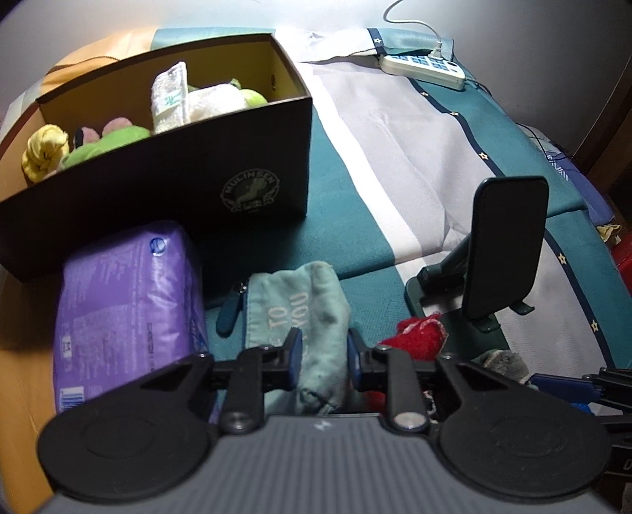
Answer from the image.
<question>Which is nearer to us in this shot, the surface at (444, 300) or the surface at (292, 435)? Tell me briefly.</question>
<answer>The surface at (292, 435), I think.</answer>
<question>Tell me which of the surface at (532, 358) and the surface at (451, 106) is more distant from the lens. Tell me briefly.</question>
<answer>Farther: the surface at (451, 106)</answer>
<question>Is the surface at (229, 301) less than 20 inches away from where the picture was taken? Answer yes or no.</question>
<answer>yes</answer>
<question>How far would I have to move to get from the surface at (315, 229) to the surface at (229, 301) in a straight line? Tell me briefly.</question>
<answer>About 3.7 inches apart.</answer>
<question>Is the surface at (315, 229) nearer than 20 inches to the camera or not? Answer yes or no.</question>
<answer>yes</answer>
<question>how far is the surface at (532, 358) from the surface at (451, 106) in real life
Tell me briefly.</question>
<answer>Close to 16.0 inches.</answer>
<question>what depth is the surface at (244, 253) at
Tell me briefly.</question>
<answer>Roughly 8.8 inches.</answer>
<question>Give an estimate of the distance between the surface at (244, 253) and the surface at (292, 435). Tell me briefly.</question>
<answer>That's roughly 7.3 inches.</answer>
